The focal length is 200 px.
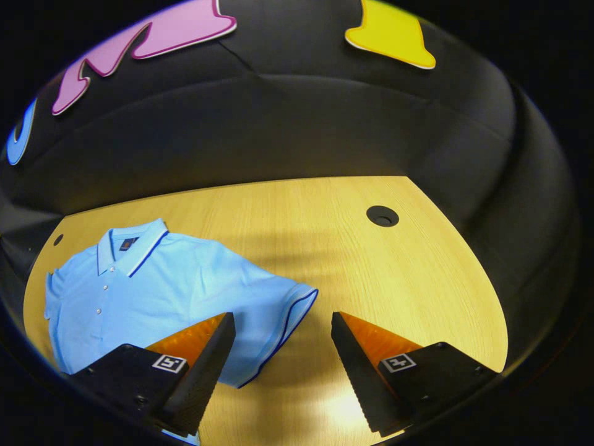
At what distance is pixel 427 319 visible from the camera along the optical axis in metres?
0.166

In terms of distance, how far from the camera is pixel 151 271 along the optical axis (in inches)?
8.60

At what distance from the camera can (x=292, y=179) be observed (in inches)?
15.37

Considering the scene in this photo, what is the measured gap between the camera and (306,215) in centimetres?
30.8

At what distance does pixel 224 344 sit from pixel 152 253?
0.744 feet

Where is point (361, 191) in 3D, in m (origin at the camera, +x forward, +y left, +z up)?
(0.361, -0.123, 0.069)

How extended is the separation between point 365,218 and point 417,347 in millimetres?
246

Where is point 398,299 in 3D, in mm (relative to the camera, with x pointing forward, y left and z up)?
(193, -120, -98)

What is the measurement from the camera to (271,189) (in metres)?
0.368

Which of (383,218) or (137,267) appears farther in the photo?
(383,218)

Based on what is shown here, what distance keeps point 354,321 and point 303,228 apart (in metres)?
0.183

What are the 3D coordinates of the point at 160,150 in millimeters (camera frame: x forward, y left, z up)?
(265, 234, 147)

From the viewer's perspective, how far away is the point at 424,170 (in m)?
0.380

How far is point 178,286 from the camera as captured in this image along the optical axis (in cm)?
20.7

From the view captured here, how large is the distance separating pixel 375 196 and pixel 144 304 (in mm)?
419

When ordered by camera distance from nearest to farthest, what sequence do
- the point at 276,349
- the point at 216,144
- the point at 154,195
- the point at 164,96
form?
the point at 276,349
the point at 164,96
the point at 216,144
the point at 154,195

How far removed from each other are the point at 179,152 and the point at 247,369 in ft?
1.207

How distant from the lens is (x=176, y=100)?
0.643 ft

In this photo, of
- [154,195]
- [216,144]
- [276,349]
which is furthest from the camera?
[154,195]

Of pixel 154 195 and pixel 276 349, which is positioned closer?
pixel 276 349

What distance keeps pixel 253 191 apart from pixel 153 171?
0.694ft

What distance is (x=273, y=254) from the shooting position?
9.87 inches

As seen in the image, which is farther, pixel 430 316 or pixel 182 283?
pixel 182 283
